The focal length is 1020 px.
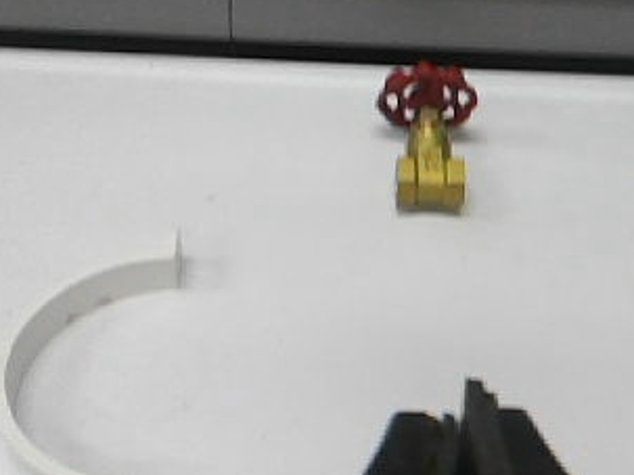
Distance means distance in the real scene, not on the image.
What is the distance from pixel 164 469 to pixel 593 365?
183 mm

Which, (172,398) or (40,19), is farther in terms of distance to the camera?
(40,19)

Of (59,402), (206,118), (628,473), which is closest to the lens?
(628,473)

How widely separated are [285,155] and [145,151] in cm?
7.0

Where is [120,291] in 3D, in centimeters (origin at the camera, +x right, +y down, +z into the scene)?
(-8.5, 2.4, 46.5)

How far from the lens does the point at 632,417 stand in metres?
0.416

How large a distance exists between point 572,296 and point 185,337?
0.175 metres

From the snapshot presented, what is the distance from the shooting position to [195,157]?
0.533 meters

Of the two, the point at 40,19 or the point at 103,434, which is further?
the point at 40,19

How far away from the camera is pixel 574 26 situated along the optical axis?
0.574 meters

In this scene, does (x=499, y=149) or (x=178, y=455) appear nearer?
(x=178, y=455)

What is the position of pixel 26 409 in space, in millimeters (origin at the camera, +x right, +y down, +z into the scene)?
(-113, 68, 427)

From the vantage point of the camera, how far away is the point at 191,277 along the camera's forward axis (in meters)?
0.476

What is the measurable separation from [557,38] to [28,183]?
0.974 ft

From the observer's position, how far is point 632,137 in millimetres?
548

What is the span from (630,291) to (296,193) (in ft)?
0.559

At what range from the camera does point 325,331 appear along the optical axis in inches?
17.78

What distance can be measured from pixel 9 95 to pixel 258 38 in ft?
0.440

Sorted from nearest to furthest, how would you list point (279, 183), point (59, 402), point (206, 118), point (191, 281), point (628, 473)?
point (628, 473) < point (59, 402) < point (191, 281) < point (279, 183) < point (206, 118)

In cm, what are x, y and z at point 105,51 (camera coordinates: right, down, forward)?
(-11.7, -10.4, 60.0)

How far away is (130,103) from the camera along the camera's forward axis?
1.850 ft

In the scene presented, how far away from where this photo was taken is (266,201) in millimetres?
511

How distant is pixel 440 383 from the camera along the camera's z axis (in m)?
0.431
